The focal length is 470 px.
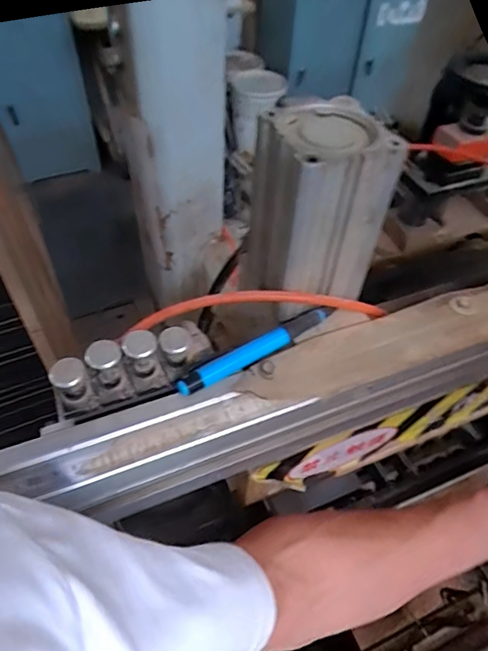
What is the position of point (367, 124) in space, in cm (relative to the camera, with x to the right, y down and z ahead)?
(6.9, -11.3, 26.2)

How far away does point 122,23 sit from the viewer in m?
0.639

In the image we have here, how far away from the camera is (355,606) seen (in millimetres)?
357

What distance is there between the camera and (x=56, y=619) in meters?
0.182

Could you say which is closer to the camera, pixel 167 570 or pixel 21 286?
pixel 167 570

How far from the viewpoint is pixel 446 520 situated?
41.4 cm

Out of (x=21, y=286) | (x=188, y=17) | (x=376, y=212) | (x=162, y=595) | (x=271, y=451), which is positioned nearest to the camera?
(x=162, y=595)

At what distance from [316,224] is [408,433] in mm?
257

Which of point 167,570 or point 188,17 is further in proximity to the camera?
point 188,17

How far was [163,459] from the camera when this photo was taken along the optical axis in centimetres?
27.5

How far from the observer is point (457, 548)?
0.408 meters

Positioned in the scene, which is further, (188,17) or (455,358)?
(188,17)

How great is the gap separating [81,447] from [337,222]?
19.6 centimetres

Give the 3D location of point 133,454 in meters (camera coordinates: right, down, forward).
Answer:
(-0.063, 0.074, 0.267)

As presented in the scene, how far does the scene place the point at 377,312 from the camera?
33.1 cm

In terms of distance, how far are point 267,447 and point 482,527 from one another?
241 millimetres

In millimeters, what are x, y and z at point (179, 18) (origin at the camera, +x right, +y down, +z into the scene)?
(-78, -373, 565)

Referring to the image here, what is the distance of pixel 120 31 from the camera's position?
621 mm

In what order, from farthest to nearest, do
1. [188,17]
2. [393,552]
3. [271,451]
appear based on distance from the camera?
[188,17] → [393,552] → [271,451]

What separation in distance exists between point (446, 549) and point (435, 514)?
1.14 inches

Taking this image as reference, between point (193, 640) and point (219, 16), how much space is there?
694mm

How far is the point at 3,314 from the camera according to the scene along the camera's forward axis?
63.0 cm

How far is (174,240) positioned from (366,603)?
2.328ft
